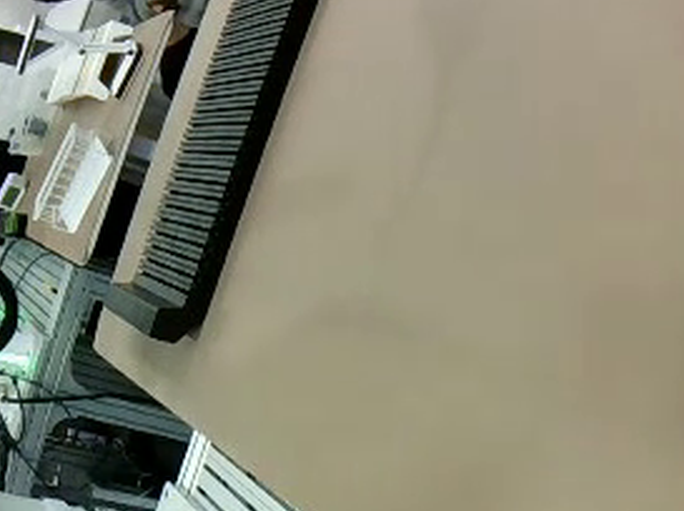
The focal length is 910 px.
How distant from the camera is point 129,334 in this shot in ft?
3.356

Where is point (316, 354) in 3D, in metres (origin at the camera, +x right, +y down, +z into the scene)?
(-0.018, 0.073, 0.668)

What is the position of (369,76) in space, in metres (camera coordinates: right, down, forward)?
(0.024, -0.149, 0.737)

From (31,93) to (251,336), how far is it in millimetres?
2555

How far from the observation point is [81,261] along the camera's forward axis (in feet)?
6.310

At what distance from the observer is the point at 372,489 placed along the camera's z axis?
0.554m

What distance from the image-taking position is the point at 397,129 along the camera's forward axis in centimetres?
67.6

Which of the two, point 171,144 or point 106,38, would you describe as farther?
point 106,38

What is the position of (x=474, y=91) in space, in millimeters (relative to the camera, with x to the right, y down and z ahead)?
(91, -113, 607)

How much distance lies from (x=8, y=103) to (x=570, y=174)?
129.80 inches

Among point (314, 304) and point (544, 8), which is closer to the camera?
point (544, 8)

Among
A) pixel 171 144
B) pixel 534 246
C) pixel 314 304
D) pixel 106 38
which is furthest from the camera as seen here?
pixel 106 38

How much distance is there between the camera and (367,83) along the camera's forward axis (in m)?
0.733

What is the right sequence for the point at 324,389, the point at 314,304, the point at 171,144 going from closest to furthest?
the point at 324,389 < the point at 314,304 < the point at 171,144

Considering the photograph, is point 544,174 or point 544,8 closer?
point 544,174

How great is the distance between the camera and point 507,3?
60.4 cm

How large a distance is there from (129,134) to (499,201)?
1482 millimetres

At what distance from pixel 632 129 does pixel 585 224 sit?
5.9 centimetres

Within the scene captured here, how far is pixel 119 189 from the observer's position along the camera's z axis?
196.2cm

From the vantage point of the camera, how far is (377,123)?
2.299 feet

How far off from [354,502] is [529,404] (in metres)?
0.158

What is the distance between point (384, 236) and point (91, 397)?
1.529 metres

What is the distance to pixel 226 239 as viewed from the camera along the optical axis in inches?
33.84
